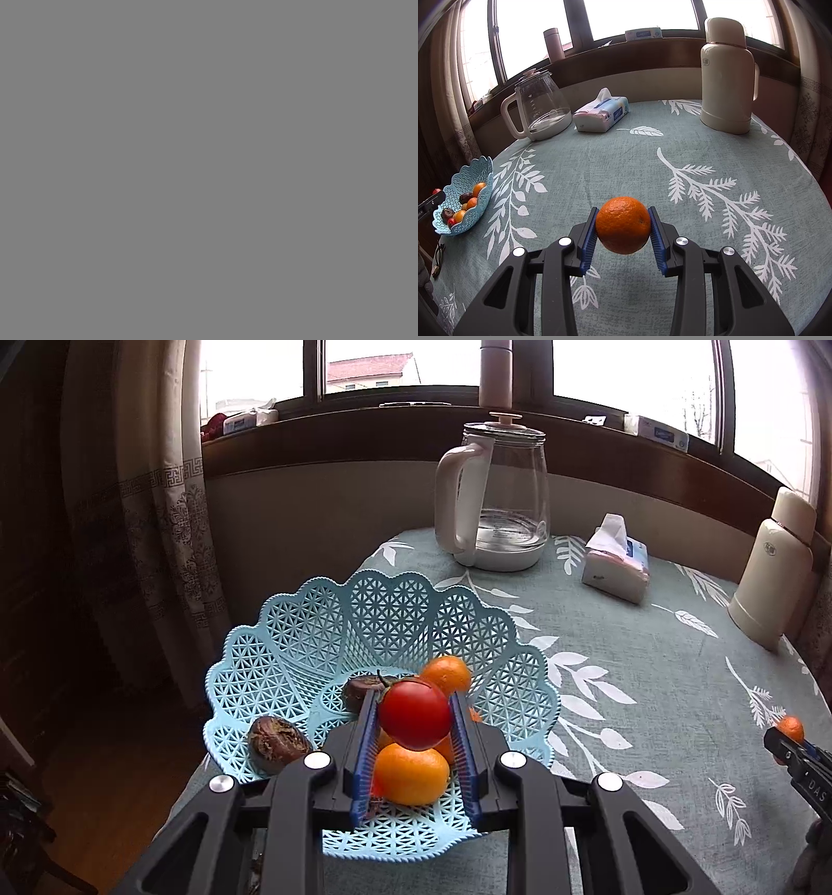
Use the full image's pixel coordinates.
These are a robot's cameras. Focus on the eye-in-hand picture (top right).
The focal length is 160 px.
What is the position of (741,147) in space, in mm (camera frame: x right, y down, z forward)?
(207, -40, 223)

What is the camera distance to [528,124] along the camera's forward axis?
1.285 feet

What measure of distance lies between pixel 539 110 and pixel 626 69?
0.32 meters

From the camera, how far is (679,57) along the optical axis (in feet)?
1.39

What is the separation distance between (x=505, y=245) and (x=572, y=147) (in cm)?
22.6

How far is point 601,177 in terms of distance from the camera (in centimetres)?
23.2

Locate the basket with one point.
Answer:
(484, 178)

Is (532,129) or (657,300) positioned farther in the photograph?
(532,129)

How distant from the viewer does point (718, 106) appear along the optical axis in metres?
0.26

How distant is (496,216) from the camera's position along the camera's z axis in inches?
7.96

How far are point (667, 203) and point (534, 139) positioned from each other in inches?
16.38

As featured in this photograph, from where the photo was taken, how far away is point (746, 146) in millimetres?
223

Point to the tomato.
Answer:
(436,191)

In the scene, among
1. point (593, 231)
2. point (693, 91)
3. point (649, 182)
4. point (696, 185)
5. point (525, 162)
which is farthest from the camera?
point (693, 91)

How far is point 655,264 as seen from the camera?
12.5 centimetres

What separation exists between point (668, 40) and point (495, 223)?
67.2cm

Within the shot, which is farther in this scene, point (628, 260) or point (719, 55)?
point (719, 55)

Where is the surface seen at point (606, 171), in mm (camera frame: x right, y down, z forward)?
(-26, 2, 239)

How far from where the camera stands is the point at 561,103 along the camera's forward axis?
0.41m

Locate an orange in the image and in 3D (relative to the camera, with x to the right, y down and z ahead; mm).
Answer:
(623, 225), at (0, 32, 90)
